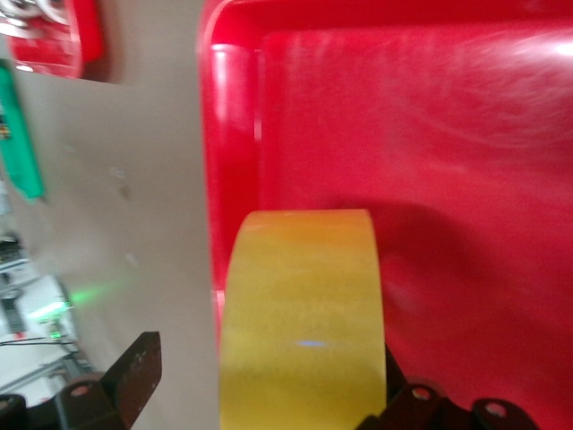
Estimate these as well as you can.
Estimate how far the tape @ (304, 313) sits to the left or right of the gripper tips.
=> right: 0.016 metres
